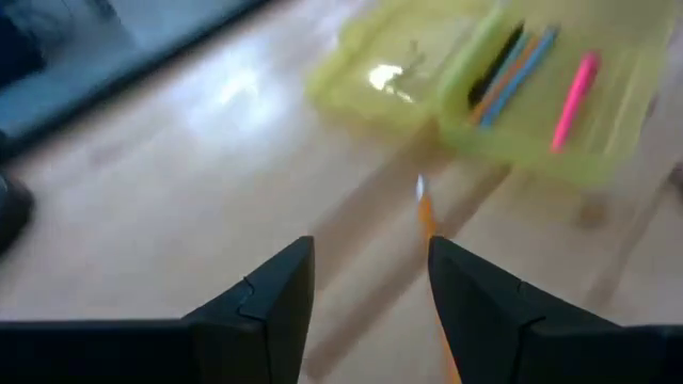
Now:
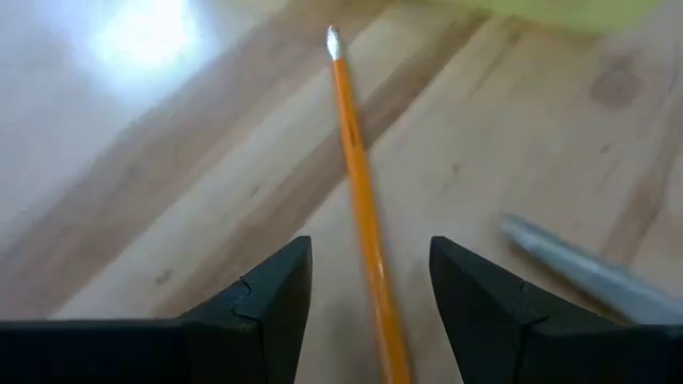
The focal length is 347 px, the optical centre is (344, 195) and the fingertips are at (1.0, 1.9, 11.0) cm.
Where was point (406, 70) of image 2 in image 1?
[461, 204]
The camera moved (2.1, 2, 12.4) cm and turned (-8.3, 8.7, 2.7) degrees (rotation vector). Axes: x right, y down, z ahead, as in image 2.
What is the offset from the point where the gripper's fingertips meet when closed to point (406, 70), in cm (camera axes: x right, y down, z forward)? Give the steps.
Match in image 1: (461, 204)
Lens distortion: small
With the camera's turn undone = (461, 204) rotated by (8.3, -8.7, -2.7) degrees = (404, 150)
Disparity in y = 150 - 70 = 80 px
Pixels from centre = 150 - 195 = -45 px
Depth = (focal length * move down - pixels from centre * move ahead) / disparity = (347 * 2 - (-45) * 12.4) / 80 = (694 - (-558)) / 80 = 1252 / 80 = 15.7 cm
Right of the camera = (x - centre x) * depth / focal length = (406 - 344) * 15.7 / 347 = 2.8 cm
Down from the camera = (y - centre y) * depth / focal length = (70 - 195) * 15.7 / 347 = -5.7 cm
From the fingertips = (right, down, depth) - fingertips = (2.8, -5.7, 15.7) - (1.0, 1.9, 11.0) = (1.8, -7.6, 4.7) cm
If I closed now, would that point be between the fingertips? no
